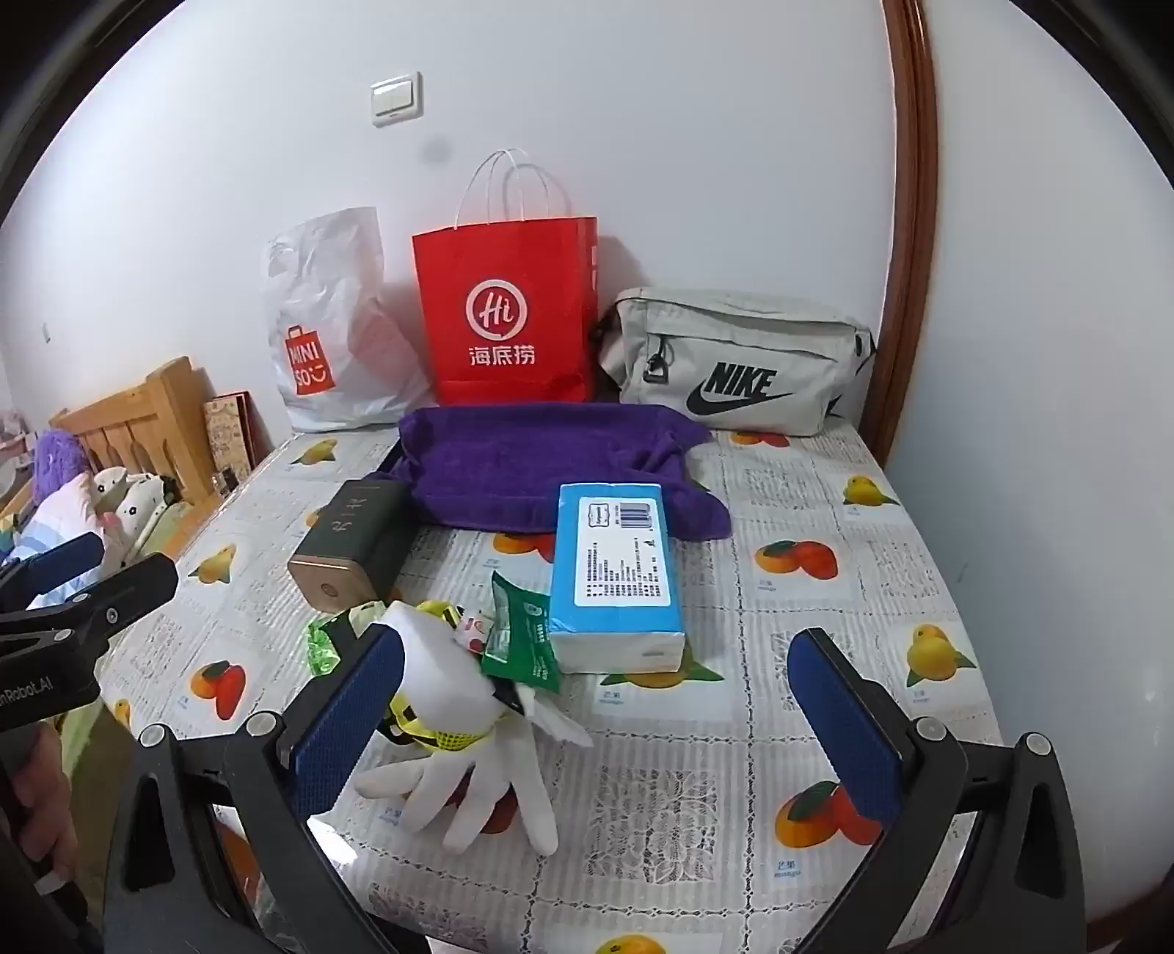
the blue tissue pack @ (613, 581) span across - 0.09 metres
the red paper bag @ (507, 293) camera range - 0.53 metres
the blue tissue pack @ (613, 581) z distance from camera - 0.31 metres
